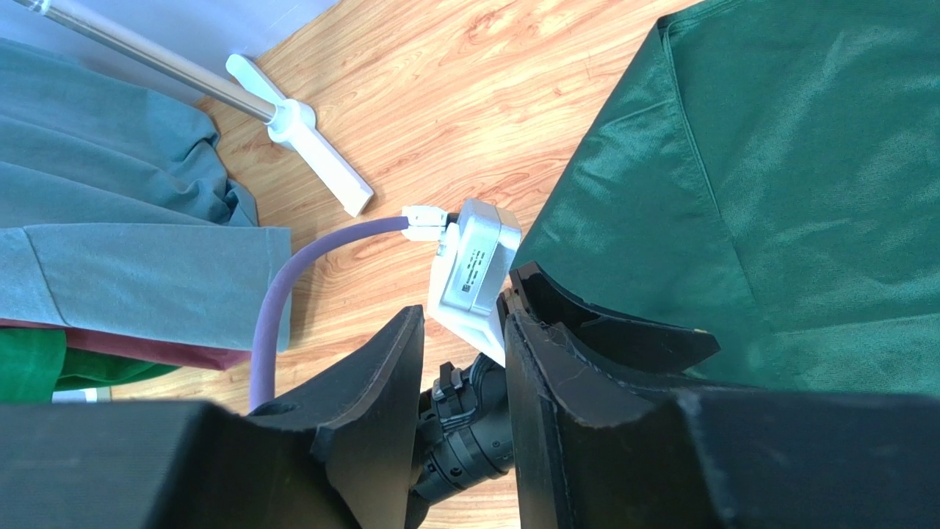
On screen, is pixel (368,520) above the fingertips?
No
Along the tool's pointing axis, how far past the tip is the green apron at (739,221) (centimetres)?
14.6 centimetres
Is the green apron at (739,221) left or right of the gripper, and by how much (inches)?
Right 7.4 inches
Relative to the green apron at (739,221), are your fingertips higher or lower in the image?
Lower
